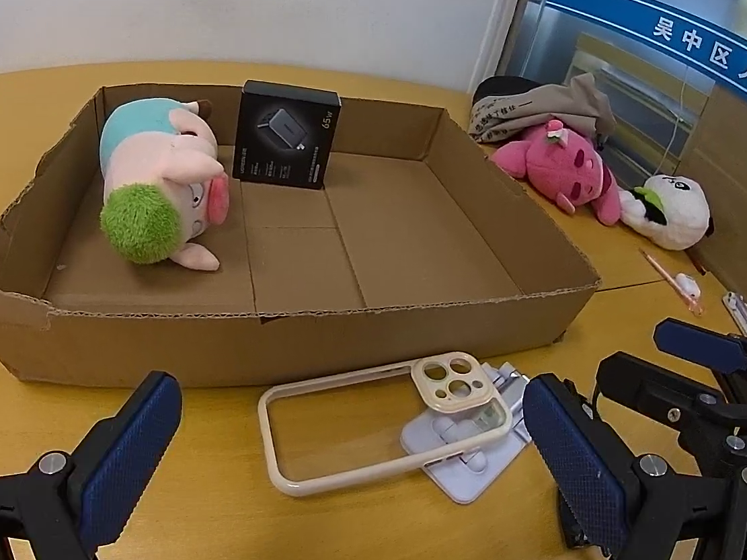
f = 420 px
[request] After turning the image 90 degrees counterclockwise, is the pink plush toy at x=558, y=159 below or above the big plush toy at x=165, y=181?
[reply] above
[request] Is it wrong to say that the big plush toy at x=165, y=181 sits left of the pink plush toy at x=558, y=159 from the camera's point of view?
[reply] no
